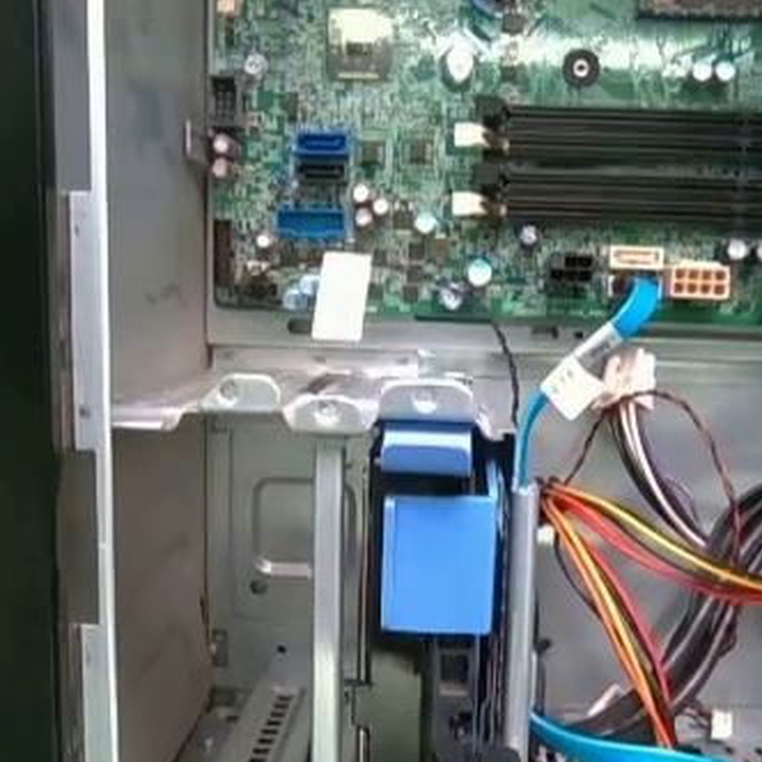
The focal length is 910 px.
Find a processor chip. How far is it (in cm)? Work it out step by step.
Pixel: (359, 33)
Edge pixels: (360, 10), (360, 81)
Apparent span = 81 − 10 = 71 px
Actual span ≈ 2.2 cm
Distance from the camera = focal length × actual span / apparent span = 910 × 2.2 / 71 = 28.2 cm
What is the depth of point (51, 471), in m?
0.156
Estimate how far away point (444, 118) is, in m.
0.293
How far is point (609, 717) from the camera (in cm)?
26.1
